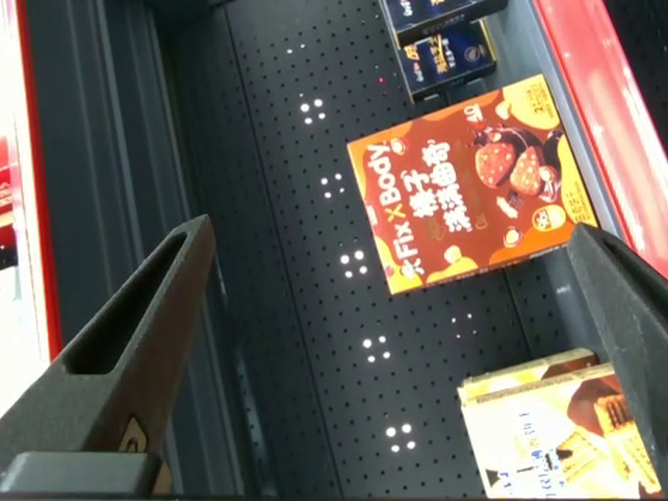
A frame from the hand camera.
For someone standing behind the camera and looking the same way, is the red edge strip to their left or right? right
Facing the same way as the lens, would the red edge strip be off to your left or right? right
